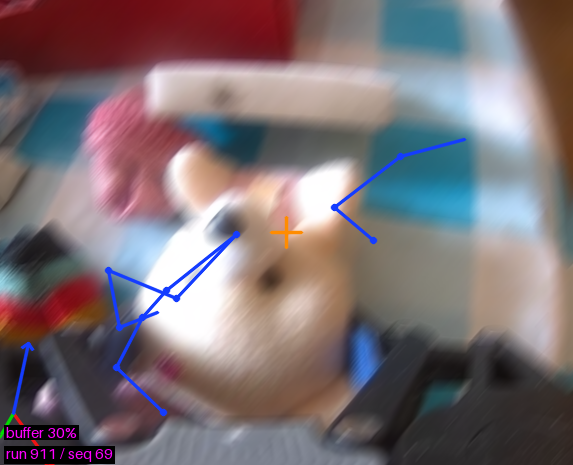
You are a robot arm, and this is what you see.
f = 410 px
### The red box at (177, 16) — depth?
approximately 19.7 cm

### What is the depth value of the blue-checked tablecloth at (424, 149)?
approximately 19.4 cm

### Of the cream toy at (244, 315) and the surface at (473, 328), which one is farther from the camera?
the surface at (473, 328)

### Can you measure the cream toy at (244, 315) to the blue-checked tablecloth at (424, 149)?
approximately 13.5 cm

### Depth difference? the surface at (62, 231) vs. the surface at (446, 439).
approximately 13.9 cm

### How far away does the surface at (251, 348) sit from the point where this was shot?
approximately 10.4 cm

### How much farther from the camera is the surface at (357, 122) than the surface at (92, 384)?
approximately 9.0 cm

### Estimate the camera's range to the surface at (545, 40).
approximately 58.8 cm

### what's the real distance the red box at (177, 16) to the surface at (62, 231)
approximately 13.4 cm

